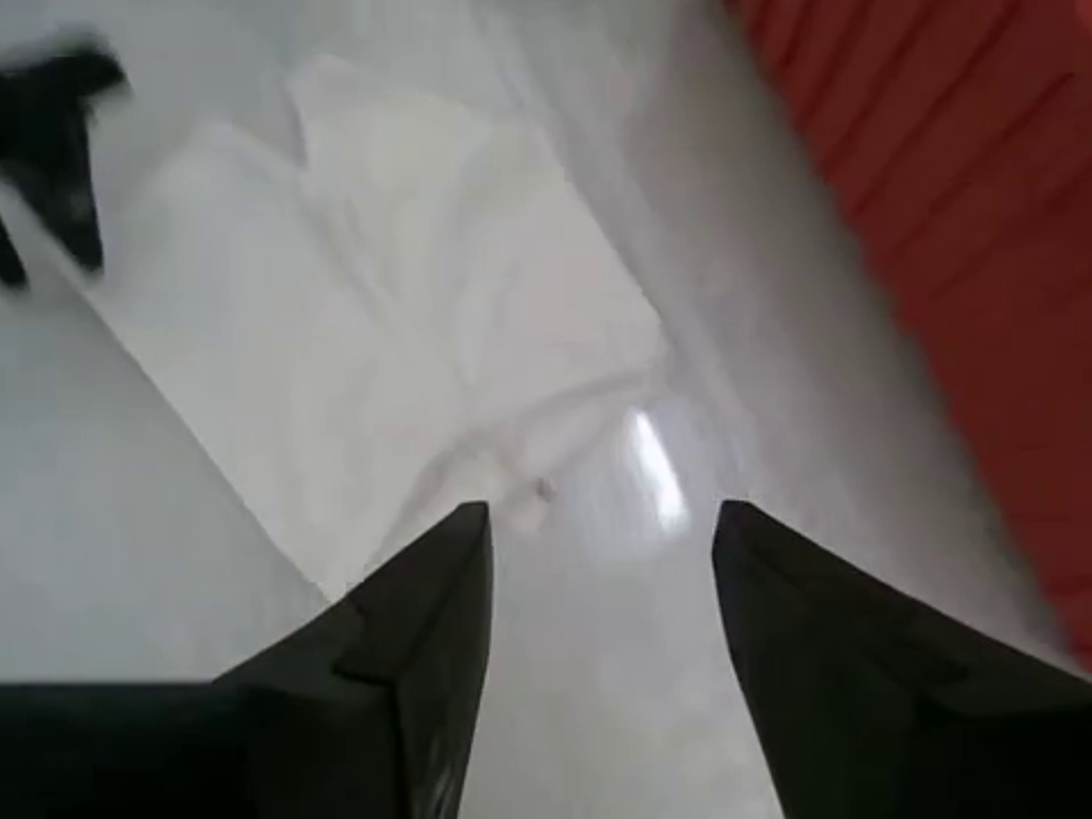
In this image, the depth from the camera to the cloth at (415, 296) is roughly 45 cm.
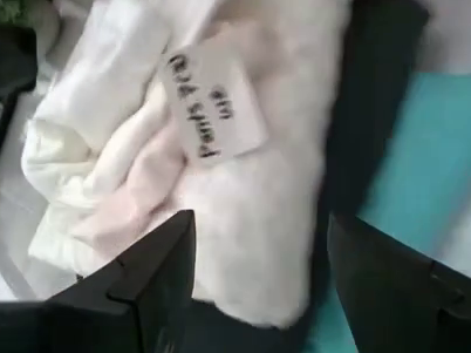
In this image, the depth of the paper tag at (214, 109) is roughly 18 cm.
